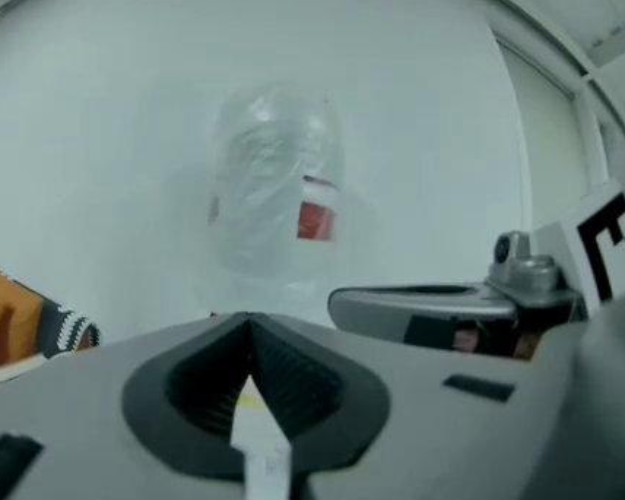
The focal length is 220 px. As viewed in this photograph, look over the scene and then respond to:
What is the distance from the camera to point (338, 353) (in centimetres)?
7.5

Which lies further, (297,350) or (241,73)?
(241,73)

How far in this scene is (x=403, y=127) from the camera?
1.921ft

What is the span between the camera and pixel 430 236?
0.645 metres

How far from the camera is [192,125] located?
1.545 feet

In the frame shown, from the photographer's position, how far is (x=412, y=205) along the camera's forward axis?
619 millimetres

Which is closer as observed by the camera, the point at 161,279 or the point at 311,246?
the point at 311,246

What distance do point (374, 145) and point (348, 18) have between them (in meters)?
0.480

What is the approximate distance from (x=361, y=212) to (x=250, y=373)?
0.532 metres

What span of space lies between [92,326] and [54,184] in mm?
504

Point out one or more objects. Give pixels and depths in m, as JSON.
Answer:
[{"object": "bottle", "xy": [275, 192], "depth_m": 0.335}]

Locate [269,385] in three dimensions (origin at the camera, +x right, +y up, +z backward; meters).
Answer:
(-0.017, -0.063, -0.097)

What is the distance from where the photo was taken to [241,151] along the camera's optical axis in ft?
1.089

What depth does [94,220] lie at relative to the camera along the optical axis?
443 millimetres

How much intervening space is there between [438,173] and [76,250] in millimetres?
1141

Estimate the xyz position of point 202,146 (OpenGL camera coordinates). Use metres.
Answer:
(-0.284, 0.270, -0.486)

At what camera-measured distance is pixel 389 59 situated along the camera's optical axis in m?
0.553
